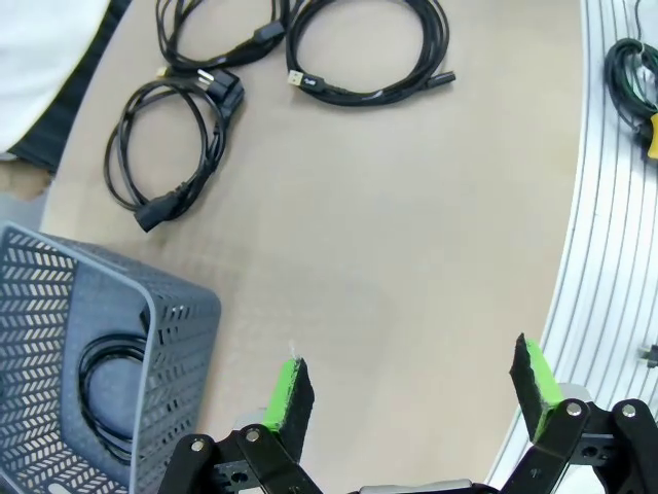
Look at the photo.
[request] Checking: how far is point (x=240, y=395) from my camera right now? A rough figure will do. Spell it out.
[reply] three hundred thirty-eight millimetres
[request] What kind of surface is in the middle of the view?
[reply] It is a smooth, light beige tabletop.
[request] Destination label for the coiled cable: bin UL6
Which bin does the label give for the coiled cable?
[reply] The label gives bin UL6.
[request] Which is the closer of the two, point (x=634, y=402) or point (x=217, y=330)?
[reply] point (x=634, y=402)
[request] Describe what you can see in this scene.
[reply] Several coiled black cables lie near the top of a beige tabletop, and a grey plastic basket with a cable inside sits at the left. Two black gripper arms with bright green parts reach in from the bottom. A white ridged surface runs along the right side, with another dark coiled cable on it.
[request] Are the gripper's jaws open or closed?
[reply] The gripper's jaws are open, with a wide gap between them.
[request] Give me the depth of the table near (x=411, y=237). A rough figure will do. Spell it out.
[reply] three hundred twenty-five millimetres
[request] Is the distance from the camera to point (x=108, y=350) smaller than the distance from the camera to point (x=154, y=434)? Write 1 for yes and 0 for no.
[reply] 0
